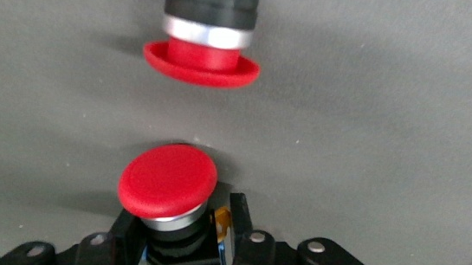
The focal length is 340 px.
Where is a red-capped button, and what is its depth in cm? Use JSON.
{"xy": [168, 184], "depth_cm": 12.7}
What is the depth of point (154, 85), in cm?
13.6
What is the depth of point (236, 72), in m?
0.11
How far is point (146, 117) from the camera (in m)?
0.14
